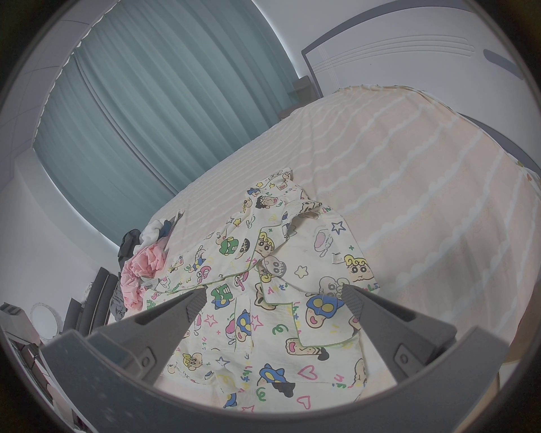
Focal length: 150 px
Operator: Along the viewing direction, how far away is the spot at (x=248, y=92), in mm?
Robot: I'd say 1070 millimeters.
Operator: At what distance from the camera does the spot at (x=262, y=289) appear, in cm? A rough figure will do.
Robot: 22 centimeters.
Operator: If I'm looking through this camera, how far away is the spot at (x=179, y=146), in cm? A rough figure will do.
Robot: I'd say 120 centimeters.
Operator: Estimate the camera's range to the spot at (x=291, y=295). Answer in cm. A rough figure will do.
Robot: About 20 centimeters from the camera.
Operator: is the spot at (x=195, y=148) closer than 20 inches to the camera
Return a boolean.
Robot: false
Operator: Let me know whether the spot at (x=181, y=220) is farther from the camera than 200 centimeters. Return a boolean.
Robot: false
